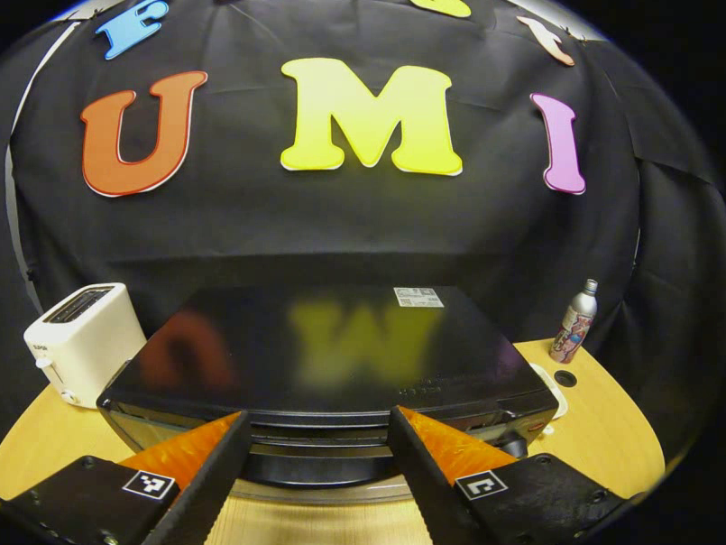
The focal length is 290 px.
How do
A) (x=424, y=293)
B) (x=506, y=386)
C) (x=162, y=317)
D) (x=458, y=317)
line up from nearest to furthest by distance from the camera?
(x=506, y=386) < (x=458, y=317) < (x=424, y=293) < (x=162, y=317)

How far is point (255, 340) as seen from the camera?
196 mm

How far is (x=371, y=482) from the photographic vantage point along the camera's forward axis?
0.441 ft

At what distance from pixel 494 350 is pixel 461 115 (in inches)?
19.57

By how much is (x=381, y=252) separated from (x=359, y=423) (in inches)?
16.01

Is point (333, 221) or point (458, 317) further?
point (333, 221)

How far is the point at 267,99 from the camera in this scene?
40.4 cm

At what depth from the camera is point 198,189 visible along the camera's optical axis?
0.424m

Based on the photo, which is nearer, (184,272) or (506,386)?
(506,386)

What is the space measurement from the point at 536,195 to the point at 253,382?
0.635 metres

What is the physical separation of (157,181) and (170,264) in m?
0.182

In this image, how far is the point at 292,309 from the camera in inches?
9.80

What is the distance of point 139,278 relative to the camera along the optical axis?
0.438 meters

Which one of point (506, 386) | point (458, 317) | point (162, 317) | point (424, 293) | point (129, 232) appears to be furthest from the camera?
point (162, 317)

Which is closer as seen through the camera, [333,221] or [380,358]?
[380,358]

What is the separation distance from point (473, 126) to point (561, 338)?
0.478 meters

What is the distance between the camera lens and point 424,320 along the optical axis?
0.789ft

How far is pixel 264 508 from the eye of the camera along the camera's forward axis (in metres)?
0.183

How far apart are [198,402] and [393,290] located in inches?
8.76

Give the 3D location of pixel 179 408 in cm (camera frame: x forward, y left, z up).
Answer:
(12.0, 10.2, -8.6)

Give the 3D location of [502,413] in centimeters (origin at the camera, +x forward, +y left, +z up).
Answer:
(13.7, -8.7, -9.1)

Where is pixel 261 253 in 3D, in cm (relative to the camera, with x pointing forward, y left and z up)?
(47.7, 17.4, 4.0)

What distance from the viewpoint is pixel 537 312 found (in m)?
0.623
